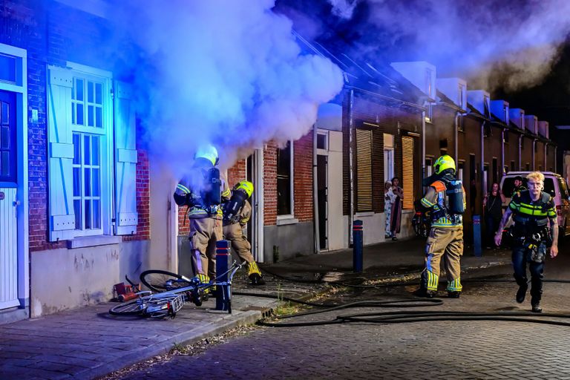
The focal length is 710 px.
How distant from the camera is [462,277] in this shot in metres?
12.7

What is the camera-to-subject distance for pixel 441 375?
5715 millimetres

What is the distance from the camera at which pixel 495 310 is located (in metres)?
8.85

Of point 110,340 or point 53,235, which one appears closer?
point 110,340

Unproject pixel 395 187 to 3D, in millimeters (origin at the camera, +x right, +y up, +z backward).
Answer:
(3123, 74, -20062)

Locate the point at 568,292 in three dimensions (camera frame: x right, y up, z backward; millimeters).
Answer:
(4242, -1529, -10609)

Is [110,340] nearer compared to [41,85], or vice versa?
[110,340]

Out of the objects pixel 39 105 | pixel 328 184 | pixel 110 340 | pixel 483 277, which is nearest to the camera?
pixel 110 340

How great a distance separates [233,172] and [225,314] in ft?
16.2

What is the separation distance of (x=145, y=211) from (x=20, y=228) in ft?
7.91

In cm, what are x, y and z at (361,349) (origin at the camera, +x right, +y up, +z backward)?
(73, -153, -679)

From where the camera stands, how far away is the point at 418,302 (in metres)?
9.41

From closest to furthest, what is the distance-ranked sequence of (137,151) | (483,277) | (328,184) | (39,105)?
(39,105) → (137,151) → (483,277) → (328,184)

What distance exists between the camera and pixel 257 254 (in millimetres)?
13820

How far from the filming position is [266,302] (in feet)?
30.5

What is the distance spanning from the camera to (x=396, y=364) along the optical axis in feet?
20.2

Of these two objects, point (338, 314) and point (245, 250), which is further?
point (245, 250)

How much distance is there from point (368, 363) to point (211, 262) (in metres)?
3.83

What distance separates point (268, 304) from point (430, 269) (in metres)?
2.37

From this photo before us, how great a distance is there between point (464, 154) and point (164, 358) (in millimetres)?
23521

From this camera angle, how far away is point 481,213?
30.0 m

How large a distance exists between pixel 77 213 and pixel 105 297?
1182 mm

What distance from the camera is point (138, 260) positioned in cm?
1020
